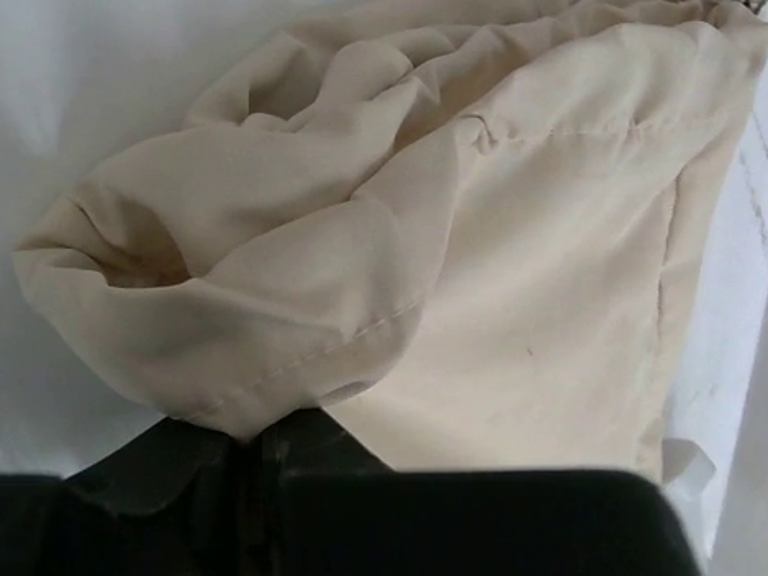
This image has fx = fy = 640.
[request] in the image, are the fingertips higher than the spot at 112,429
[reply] Yes.
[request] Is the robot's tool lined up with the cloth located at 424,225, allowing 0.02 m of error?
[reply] No.
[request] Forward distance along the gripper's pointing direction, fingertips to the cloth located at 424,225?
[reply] 13 mm.
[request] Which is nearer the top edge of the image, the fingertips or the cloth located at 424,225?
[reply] The cloth located at 424,225.
